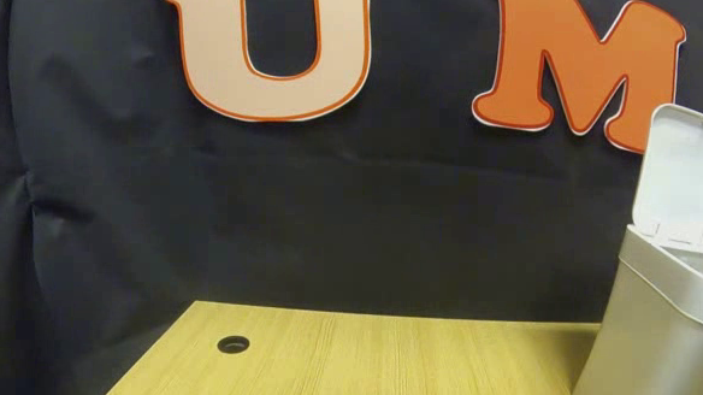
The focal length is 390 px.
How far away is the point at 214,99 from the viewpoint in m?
0.48

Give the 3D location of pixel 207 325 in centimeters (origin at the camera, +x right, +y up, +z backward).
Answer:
(-22.5, -22.1, -53.8)

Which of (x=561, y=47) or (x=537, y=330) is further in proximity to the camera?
(x=537, y=330)

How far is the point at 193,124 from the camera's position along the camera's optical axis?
19.60 inches

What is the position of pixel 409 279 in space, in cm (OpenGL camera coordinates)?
(9.1, -14.0, -57.2)

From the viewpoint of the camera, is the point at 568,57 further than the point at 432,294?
No

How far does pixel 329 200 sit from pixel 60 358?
0.54m

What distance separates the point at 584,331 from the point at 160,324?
757 millimetres

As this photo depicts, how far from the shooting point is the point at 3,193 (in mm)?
401

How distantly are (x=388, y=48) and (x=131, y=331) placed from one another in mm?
635

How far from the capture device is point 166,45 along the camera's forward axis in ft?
1.52

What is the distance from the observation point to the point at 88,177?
485 millimetres

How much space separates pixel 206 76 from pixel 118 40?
0.16 m

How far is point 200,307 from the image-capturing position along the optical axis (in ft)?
1.94

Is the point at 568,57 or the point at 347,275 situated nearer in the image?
the point at 568,57

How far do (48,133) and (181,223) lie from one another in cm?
27.2

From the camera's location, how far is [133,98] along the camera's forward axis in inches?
18.89

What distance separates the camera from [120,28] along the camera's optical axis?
1.436 ft

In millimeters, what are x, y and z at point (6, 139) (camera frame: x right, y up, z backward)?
(-502, 142, -406)

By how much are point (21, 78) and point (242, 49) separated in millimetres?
356

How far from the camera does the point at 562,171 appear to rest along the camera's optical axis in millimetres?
496
